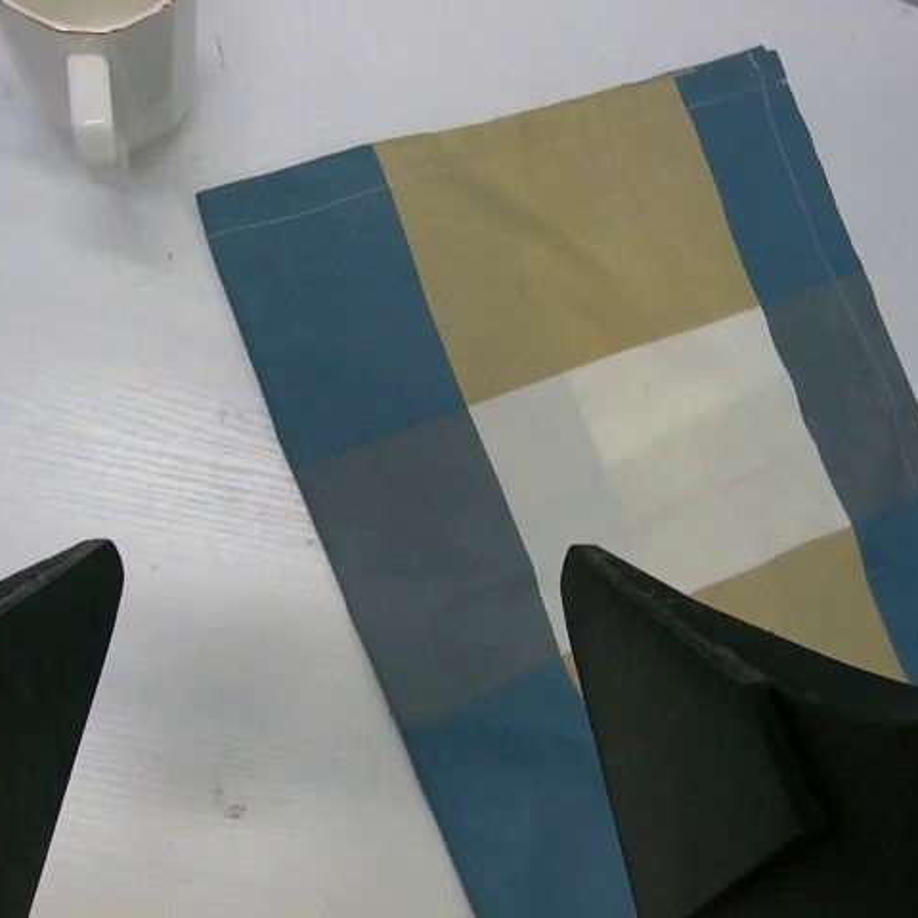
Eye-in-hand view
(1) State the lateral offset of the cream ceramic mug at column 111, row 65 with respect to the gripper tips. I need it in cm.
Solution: Just about 9.3 cm left.
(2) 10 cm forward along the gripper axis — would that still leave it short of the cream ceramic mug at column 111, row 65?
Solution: yes
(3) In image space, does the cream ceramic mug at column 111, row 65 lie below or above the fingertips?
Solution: The cream ceramic mug at column 111, row 65 appears above the fingertips in the image.
